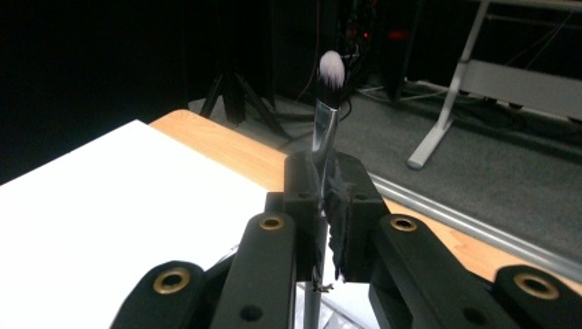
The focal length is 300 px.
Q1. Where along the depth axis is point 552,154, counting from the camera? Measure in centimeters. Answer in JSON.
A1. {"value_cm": 141.6}

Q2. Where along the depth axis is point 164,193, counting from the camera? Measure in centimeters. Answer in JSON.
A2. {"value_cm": 41.5}

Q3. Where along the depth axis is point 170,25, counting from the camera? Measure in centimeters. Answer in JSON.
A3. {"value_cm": 118.5}

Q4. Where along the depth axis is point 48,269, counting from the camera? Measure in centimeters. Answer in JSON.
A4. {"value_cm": 33.0}

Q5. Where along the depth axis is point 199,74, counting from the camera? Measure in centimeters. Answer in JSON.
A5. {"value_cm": 141.7}

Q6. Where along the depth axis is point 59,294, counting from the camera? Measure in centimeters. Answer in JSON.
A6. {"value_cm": 30.8}

